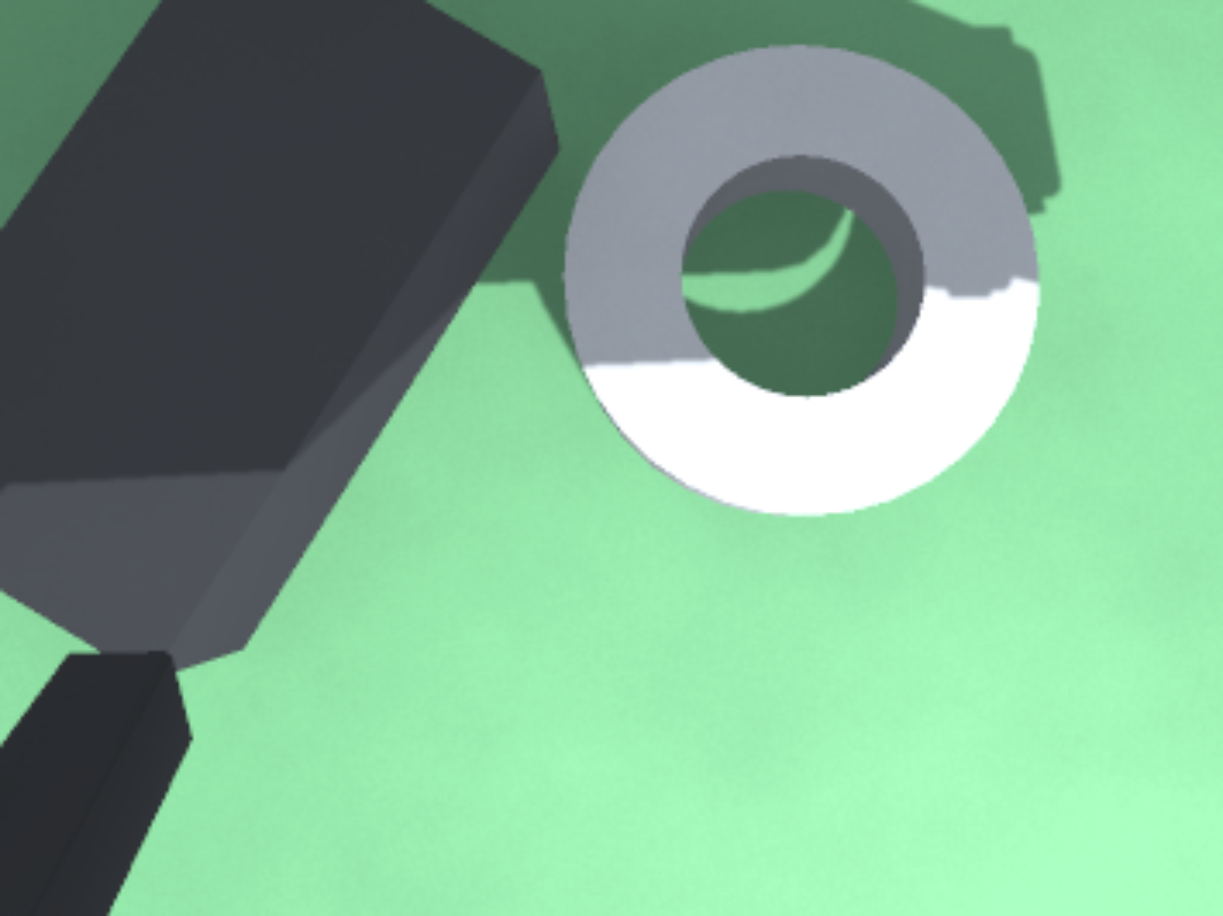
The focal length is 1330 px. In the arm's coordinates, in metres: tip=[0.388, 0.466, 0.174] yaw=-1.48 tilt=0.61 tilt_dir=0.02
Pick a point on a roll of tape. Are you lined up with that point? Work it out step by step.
Roll of tape: at (845, 160)
Where the gripper would land if lowered straight down: (760, 615)
Gap right in the image ≈ 0.011 m
Gap up in the image ≈ 0.060 m
Image right, in the arm's axes = (cos(yaw), sin(yaw)) = (cos(-1.48), sin(-1.48)) = (0.091, -0.996)
Image up, in the arm's axes = (-sin(yaw), cos(yaw)) = (0.996, 0.091)
Move = gap right * image right + gap up * image up = 0.011 * (0.091, -0.996) + 0.060 * (0.996, 0.091) = (0.061, -0.005) m
New position = tip + move = (0.388, 0.466) + (0.061, -0.005) = (0.449, 0.461) m
Length of the move = sqrt(0.061^2 + (-0.005)^2) = 0.061 m
Lined up (within 0.02 m)? 0.061 >= 0.02, so no
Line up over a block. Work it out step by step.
Block: at (208, 297)
Where the gripper would land if lowered straight down: (760, 615)
Gap right in the image ≈ -0.066 m
Gap up in the image ≈ 0.039 m
Image right, in the arm's axes = (cos(yaw), sin(yaw)) = (cos(-1.48), sin(-1.48)) = (0.091, -0.996)
Image up, in the arm's axes = (-sin(yaw), cos(yaw)) = (0.996, 0.091)
Move = gap right * image right + gap up * image up = -0.066 * (0.091, -0.996) + 0.039 * (0.996, 0.091) = (0.033, 0.069) m
New position = tip + move = (0.388, 0.466) + (0.033, 0.069) = (0.421, 0.535) m
Length of the move = sqrt(0.033^2 + 0.069^2) = 0.076 m
Lined up to begin with (within 0.02 m)? 0.076 >= 0.02, so no
